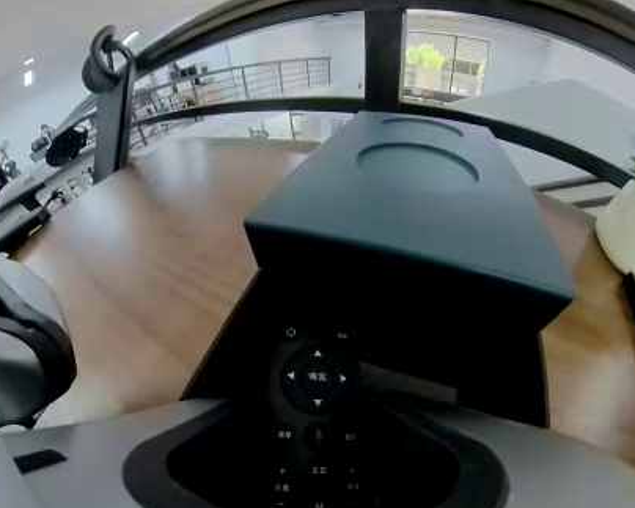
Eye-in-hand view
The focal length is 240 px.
**Question:** which of the remote control at (311,387) and point (153,239) does the camera see from farther away
**Answer:** Point (153,239)

**Question:** Tell me the distance between the camera and the container at (411,211).
**Answer:** 10.1 centimetres

**Question:** Find the depth of point (124,360).
**Answer:** 12.5 centimetres

